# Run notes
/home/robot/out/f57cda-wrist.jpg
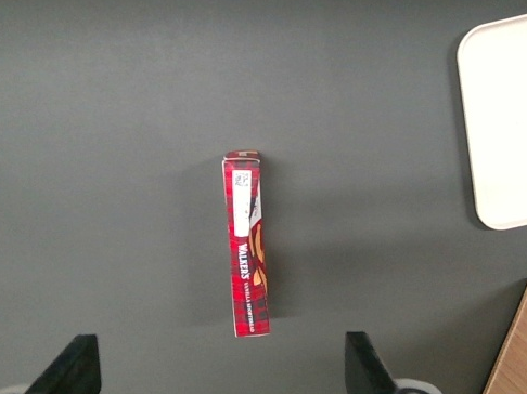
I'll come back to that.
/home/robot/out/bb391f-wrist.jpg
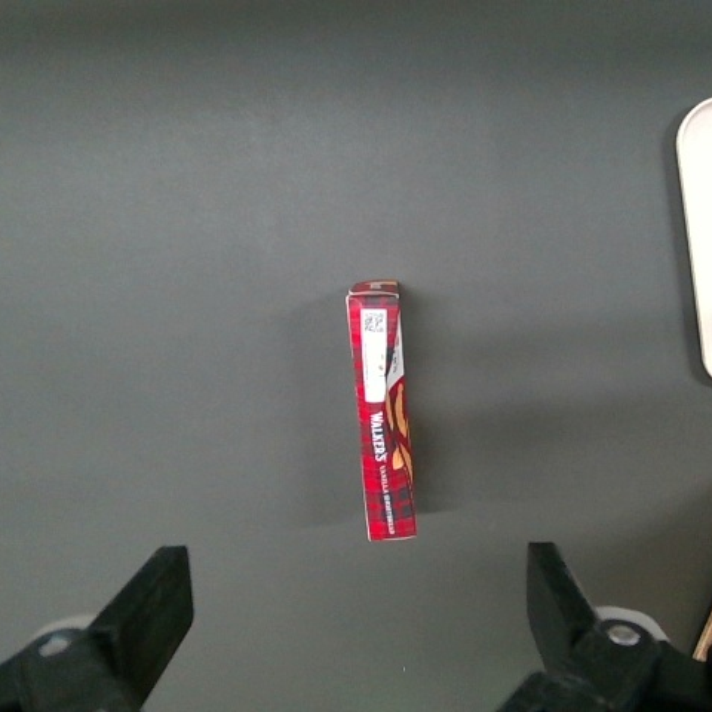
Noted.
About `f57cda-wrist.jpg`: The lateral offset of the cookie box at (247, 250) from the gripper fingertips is 1 cm right.
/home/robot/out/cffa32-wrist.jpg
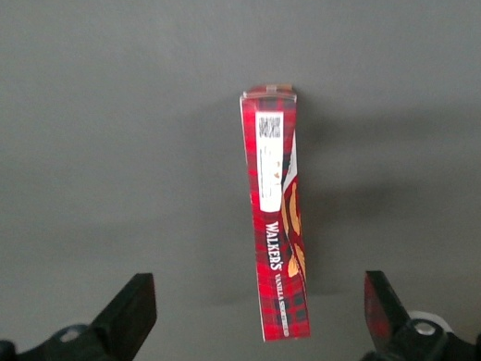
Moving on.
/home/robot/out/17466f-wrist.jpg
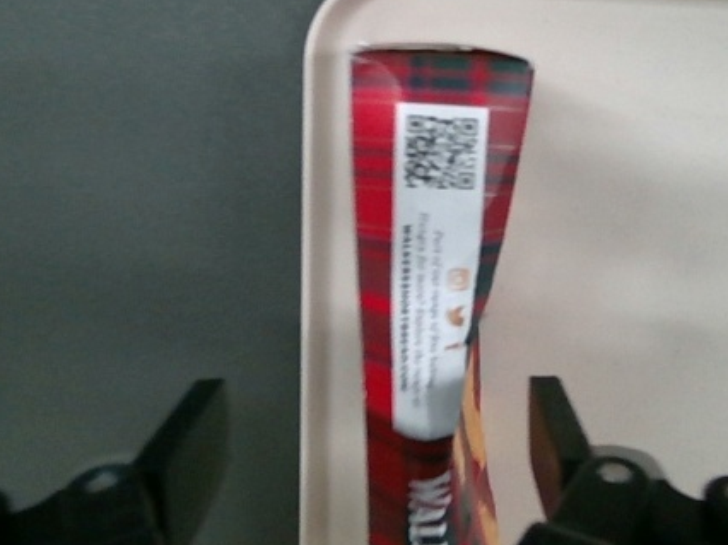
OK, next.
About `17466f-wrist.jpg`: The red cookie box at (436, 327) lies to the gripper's right.
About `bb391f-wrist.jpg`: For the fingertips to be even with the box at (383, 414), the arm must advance 29 cm.
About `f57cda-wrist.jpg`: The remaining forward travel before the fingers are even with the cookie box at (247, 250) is 30 cm.
